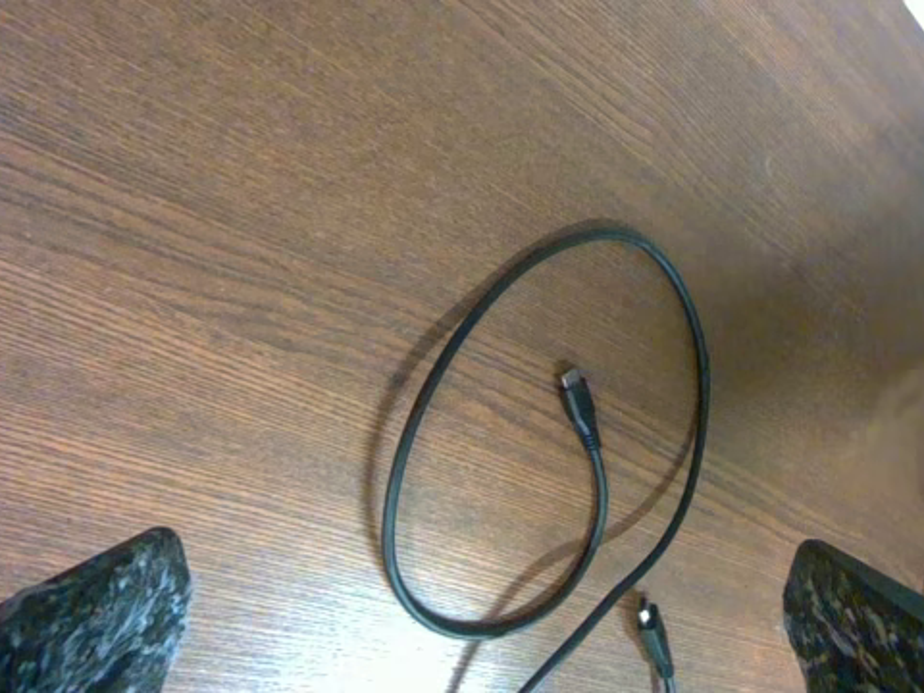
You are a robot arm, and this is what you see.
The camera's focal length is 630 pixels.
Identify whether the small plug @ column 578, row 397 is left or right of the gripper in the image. right
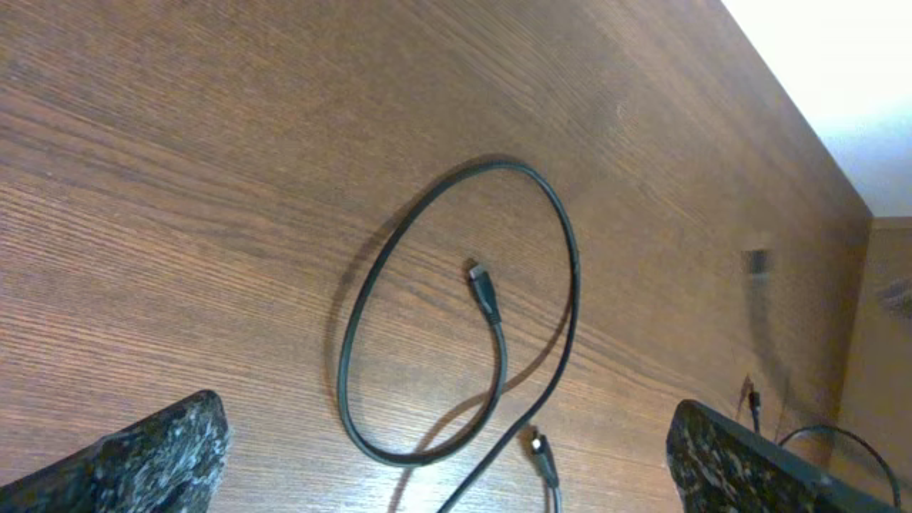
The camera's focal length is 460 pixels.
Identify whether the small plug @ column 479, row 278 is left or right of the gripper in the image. right
